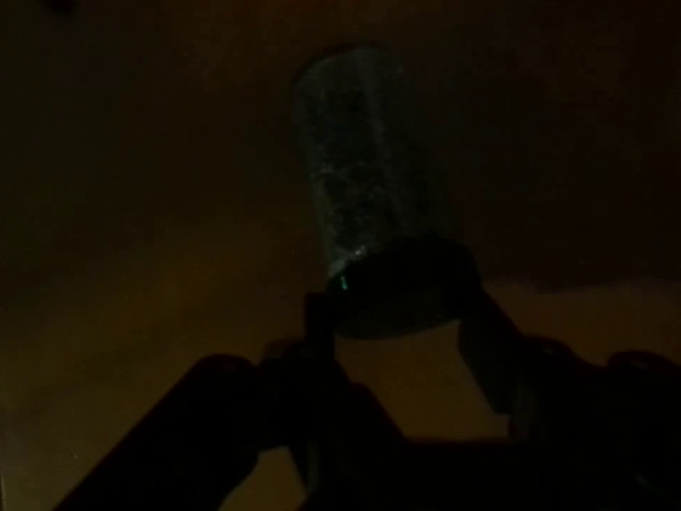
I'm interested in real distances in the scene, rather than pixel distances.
[request] What is the Euclidean distance between the spot at pixel (411, 402) and the spot at pixel (486, 133)? No need to be exact.
[reply] 11cm.
[request] How far is the spot at pixel (411, 402) from where the picture was taken? No need to be exact.
[reply] 20cm.
[request] the depth at the spot at pixel (31, 137)? No need to be exact.
[reply] 20cm.
[request] Along the viewing direction, how far away is the spot at pixel (614, 119)? No need to be exact.
[reply] 21cm.
[request] does the spot at pixel (486, 133) sit closer to the lens than the spot at pixel (373, 92) does
[reply] No.
[request] How far does the camera sit from the spot at pixel (285, 228)? No need to be exact.
[reply] 20cm.
[request] Depth of the spot at pixel (284, 30) from the viewer? No need to be exact.
[reply] 20cm.
